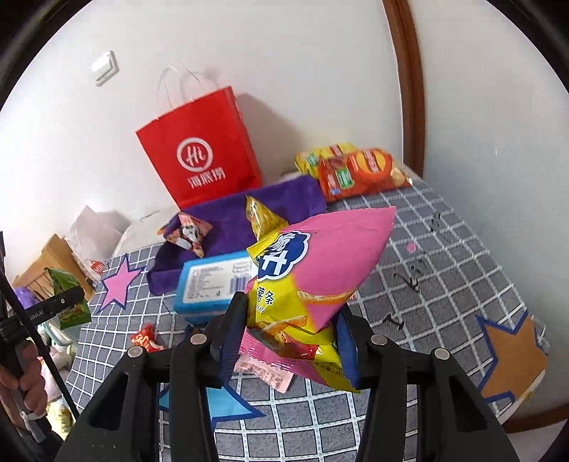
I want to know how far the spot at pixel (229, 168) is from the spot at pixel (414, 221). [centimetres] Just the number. 40.0
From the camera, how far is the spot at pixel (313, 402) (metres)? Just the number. 0.195
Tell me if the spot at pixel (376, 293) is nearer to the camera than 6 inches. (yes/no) no
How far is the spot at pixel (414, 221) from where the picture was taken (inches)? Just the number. 13.9
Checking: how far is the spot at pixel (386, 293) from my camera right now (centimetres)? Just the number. 27.4
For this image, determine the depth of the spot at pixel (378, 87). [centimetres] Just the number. 46.3
